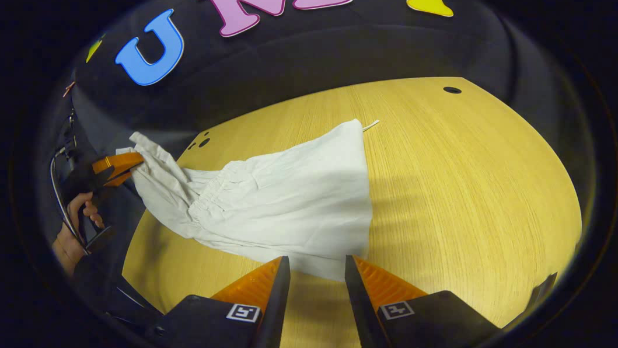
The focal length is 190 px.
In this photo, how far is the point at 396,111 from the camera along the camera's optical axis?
37.5 centimetres

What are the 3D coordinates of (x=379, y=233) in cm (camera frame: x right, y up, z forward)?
(8.3, -8.0, 20.2)

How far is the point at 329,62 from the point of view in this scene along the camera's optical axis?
47.4 centimetres

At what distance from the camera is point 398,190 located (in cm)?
23.3

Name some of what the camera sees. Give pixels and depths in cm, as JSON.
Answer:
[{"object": "worktop", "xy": [464, 198], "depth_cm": 18.1}, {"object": "trousers", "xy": [283, 198], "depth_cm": 26.8}]

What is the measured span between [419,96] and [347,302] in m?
0.520

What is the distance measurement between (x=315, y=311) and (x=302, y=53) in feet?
2.111

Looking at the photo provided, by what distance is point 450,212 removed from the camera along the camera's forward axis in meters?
0.179

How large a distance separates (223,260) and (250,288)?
0.188 metres

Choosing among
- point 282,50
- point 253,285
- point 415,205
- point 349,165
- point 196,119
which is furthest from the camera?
point 196,119

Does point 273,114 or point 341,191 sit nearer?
point 341,191

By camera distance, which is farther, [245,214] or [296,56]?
[296,56]

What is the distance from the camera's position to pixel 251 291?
0.091 meters

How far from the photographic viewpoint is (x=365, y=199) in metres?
0.223

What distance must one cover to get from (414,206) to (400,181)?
4.9 centimetres

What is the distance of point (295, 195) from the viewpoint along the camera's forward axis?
0.860 feet

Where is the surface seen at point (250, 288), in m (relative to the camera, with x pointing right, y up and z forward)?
(-0.038, -0.082, 0.094)

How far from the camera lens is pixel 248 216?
0.264 meters
